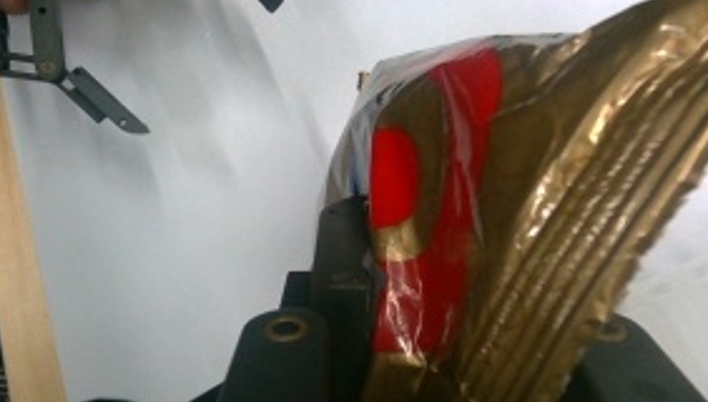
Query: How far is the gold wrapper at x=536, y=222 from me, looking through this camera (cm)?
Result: Depth: 5.8 centimeters.
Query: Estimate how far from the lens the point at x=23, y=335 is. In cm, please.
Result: The point at x=23, y=335 sits about 26.4 centimeters away.
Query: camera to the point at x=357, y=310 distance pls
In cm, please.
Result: 8.0 centimeters.
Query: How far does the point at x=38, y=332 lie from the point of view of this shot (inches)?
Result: I'd estimate 10.4 inches.
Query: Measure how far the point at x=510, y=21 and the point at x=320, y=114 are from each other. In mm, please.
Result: They're about 129 millimeters apart.
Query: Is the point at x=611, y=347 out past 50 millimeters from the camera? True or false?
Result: True.
